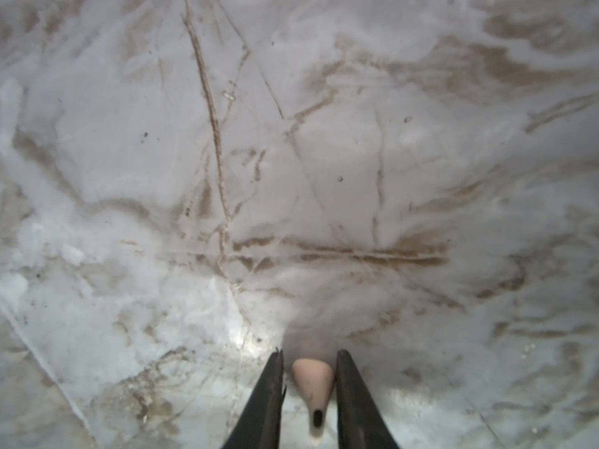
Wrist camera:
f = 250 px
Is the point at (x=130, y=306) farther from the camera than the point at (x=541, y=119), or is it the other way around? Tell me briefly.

The point at (x=130, y=306) lies farther out.

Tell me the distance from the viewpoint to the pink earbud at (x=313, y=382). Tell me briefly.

Maybe 9.4 cm.

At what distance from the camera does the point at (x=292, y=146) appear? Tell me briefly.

Its depth is about 9.3 cm.

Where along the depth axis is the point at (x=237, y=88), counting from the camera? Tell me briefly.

The camera is 9.4 cm from the point at (x=237, y=88).

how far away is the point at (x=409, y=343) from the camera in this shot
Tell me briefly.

Estimated at 9.2 cm.

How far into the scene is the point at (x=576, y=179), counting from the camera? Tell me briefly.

Depth: 7.7 cm.

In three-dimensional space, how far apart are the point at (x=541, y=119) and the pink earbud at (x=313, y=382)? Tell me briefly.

The distance is about 11.4 cm.

